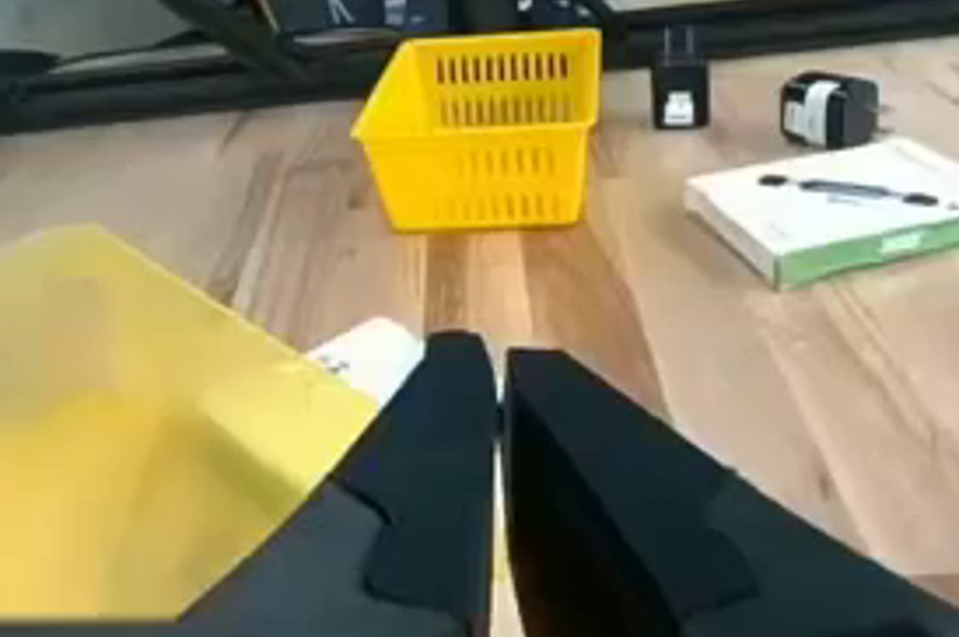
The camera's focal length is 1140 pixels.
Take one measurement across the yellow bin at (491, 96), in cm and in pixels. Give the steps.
True size: about 11.2 cm
Opposite edges: (355, 131), (589, 131)
Apparent size = 589 - 355 = 234 px
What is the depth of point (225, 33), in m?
0.759
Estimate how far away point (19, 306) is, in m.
0.438
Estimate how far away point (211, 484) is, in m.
0.394
